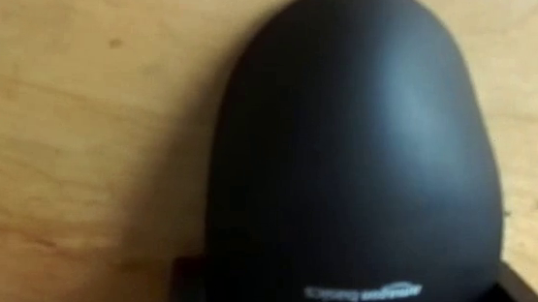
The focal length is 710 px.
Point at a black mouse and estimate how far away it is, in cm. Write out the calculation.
Location: (356, 207)
Opposite edges: (207, 198), (502, 205)
Size in pixels = √((502 - 207)² + (205 - 198)²) = 295 px
Physical size ≈ 5.6 cm
Distance = focal length × physical size / size in pixels = 710 × 5.6 / 295 = 13.5 cm
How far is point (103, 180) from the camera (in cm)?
15.9
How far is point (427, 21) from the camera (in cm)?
12.8
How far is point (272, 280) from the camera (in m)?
0.13
